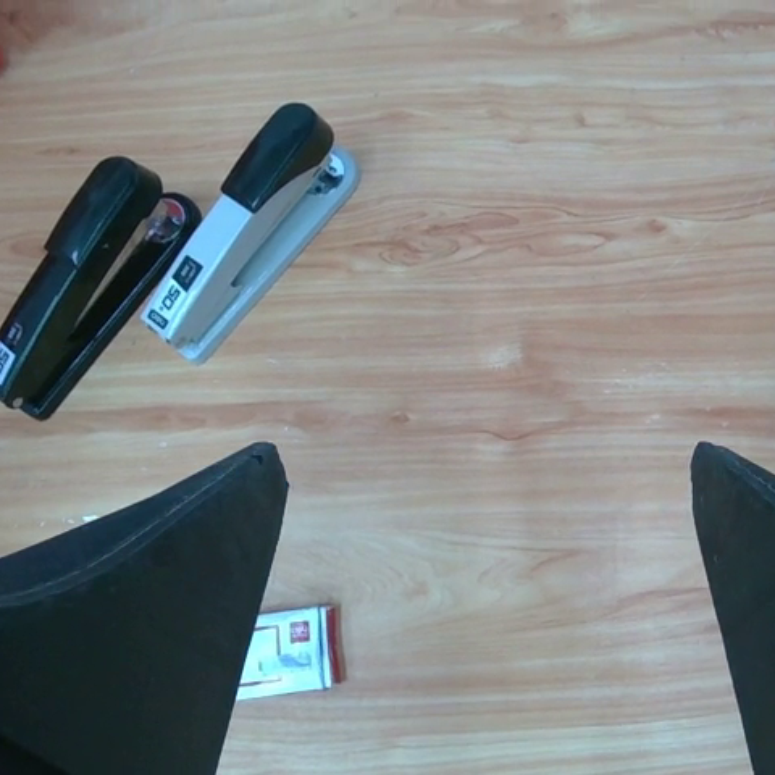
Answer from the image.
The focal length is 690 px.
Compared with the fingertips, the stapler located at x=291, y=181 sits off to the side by 9.9 cm left.
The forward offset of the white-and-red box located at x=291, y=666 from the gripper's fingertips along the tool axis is 2.7 cm.
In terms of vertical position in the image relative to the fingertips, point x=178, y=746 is further down.
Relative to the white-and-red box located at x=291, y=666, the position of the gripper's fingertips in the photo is higher.
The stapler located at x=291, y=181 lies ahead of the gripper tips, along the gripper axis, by 23.7 cm.
